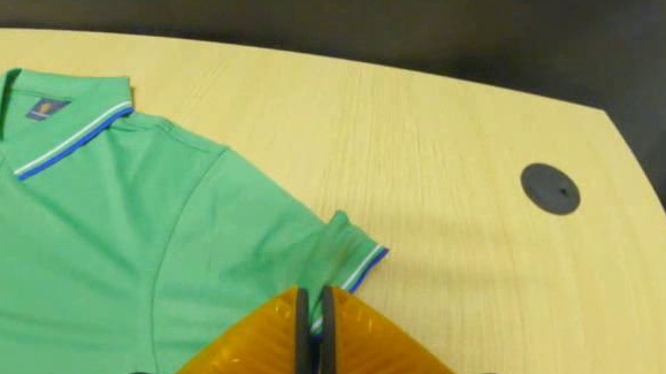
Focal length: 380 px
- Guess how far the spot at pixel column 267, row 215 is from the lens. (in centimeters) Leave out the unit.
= 20.3
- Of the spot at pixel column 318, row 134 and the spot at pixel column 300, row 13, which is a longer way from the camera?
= spot at pixel column 300, row 13
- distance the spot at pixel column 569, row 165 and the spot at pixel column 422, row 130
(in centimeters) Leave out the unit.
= 13.2
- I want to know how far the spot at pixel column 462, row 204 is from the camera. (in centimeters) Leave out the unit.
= 22.3
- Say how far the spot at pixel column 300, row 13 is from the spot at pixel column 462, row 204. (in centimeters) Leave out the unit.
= 23.7
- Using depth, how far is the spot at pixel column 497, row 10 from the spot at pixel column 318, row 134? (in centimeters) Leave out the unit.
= 20.8
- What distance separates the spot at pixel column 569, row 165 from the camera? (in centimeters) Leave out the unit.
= 26.1
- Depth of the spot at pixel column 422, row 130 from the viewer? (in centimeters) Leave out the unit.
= 27.0
